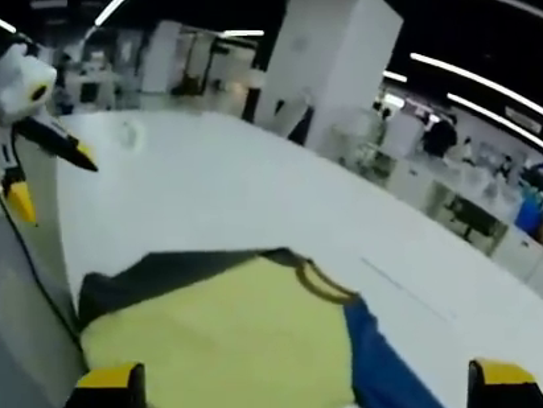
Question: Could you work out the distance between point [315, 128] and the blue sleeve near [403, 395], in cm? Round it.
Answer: About 287 cm, straight-line.

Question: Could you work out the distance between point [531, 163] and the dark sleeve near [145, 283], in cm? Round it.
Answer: About 696 cm, straight-line.

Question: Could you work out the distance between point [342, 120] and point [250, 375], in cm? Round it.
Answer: About 290 cm, straight-line.

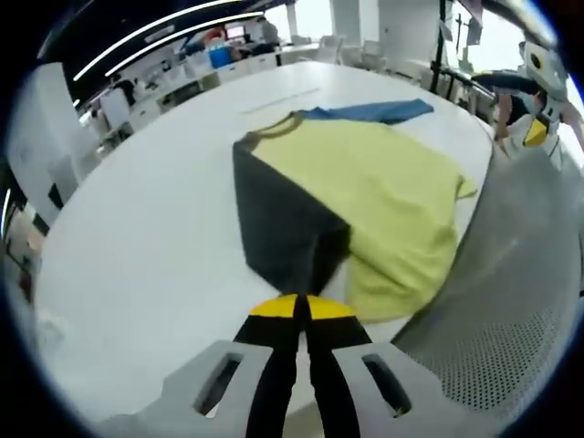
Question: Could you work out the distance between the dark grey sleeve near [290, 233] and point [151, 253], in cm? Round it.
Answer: About 23 cm, straight-line.

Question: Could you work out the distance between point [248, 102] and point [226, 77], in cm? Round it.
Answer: About 187 cm, straight-line.

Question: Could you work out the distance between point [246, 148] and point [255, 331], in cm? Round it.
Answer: About 35 cm, straight-line.

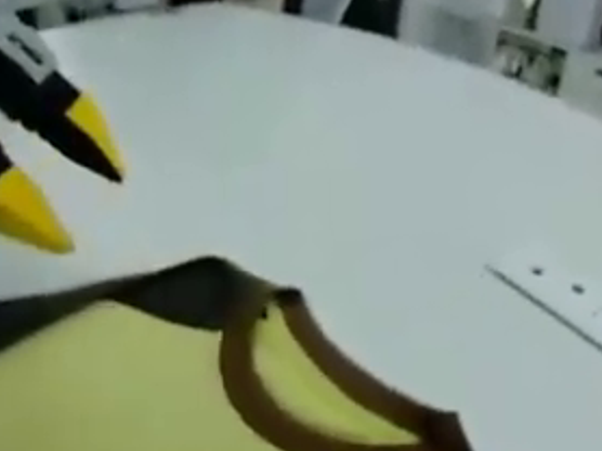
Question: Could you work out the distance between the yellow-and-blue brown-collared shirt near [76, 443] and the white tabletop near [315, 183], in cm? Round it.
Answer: About 29 cm, straight-line.

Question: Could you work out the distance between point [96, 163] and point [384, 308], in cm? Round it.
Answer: About 18 cm, straight-line.

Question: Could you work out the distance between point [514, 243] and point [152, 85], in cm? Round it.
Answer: About 56 cm, straight-line.

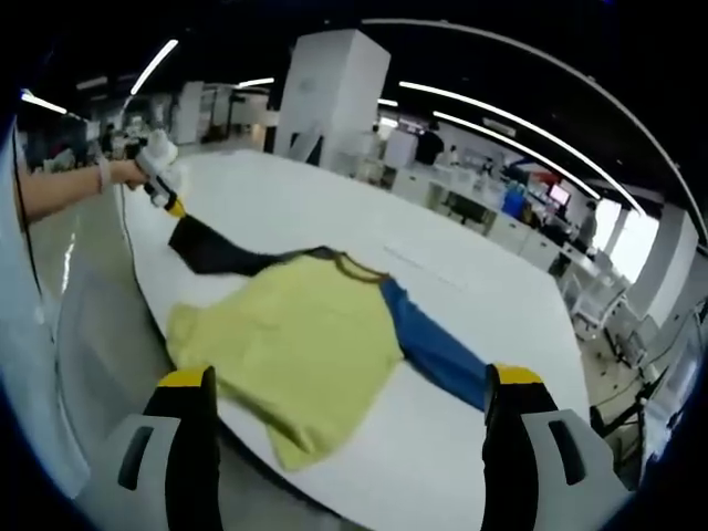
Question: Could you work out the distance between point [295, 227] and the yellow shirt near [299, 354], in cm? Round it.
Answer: About 42 cm, straight-line.

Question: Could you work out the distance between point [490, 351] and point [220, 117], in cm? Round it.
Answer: About 684 cm, straight-line.

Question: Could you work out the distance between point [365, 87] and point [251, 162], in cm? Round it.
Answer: About 236 cm, straight-line.

